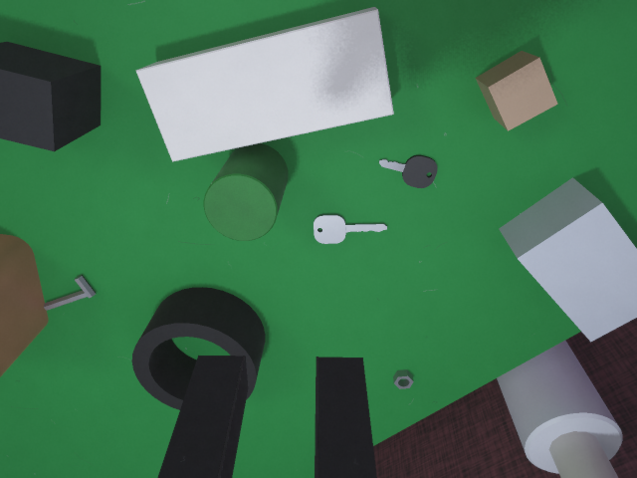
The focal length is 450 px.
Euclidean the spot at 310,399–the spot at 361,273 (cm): 16.0
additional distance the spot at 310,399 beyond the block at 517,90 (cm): 18.4
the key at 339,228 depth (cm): 35.4
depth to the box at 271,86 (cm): 27.3
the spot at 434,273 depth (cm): 37.4
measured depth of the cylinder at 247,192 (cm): 27.8
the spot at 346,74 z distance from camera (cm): 26.7
